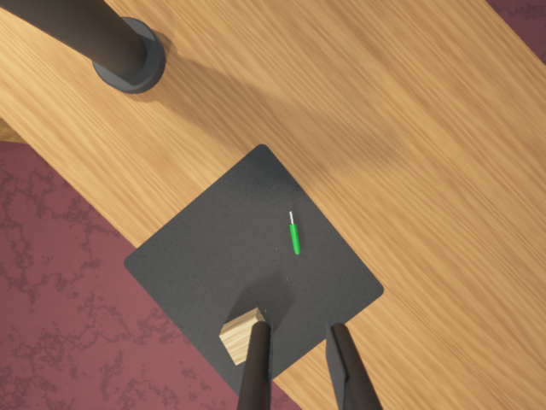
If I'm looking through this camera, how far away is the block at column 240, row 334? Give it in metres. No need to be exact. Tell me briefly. The range from the camera to the block at column 240, row 334 is 0.40 metres.
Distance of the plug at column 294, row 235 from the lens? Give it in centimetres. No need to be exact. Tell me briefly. The estimated depth of the plug at column 294, row 235 from the camera is 41 centimetres.
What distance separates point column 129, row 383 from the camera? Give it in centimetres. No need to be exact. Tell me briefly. The distance from the camera to point column 129, row 383 is 132 centimetres.
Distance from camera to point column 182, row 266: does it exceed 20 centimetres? yes
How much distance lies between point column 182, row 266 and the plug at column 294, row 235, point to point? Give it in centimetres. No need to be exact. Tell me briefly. From point column 182, row 266 to the plug at column 294, row 235 it is 16 centimetres.
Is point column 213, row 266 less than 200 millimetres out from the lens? no
